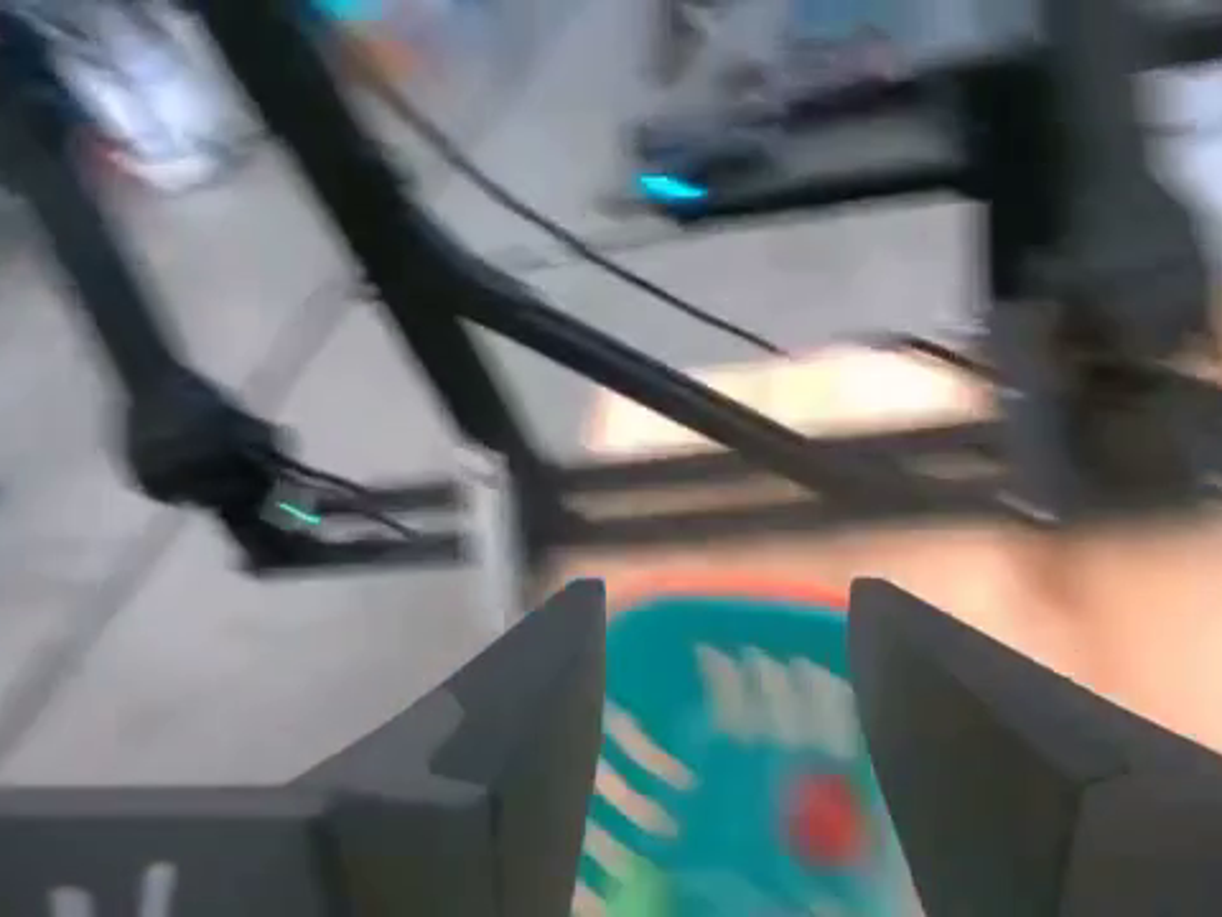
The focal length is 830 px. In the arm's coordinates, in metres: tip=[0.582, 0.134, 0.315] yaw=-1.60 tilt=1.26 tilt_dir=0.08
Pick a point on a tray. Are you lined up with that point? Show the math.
Tray: at (742, 722)
Where the gripper would land if it went straight down: below the picture
Gap right in the picture ≈ -0.062 m
Gap up in the picture ≈ 0.174 m
Picture right, in the arm's axes = (cos(yaw), sin(yaw)) = (cos(-1.60), sin(-1.60)) = (-0.029, -1.000)
Picture up, in the arm's axes = (-sin(yaw), cos(yaw)) = (1.000, -0.029)
Move = gap right · picture right + gap up · picture up = -0.062 · (-0.029, -1.000) + 0.174 · (1.000, -0.029) = (0.176, 0.057) m
Goal = tip + move = (0.582, 0.134) + (0.176, 0.057) = (0.758, 0.191) m
Distance to move = √(0.176² + 0.057²) = 0.185 m
Lined up (within 0.02 m)? 0.185 ≥ 0.02, so no
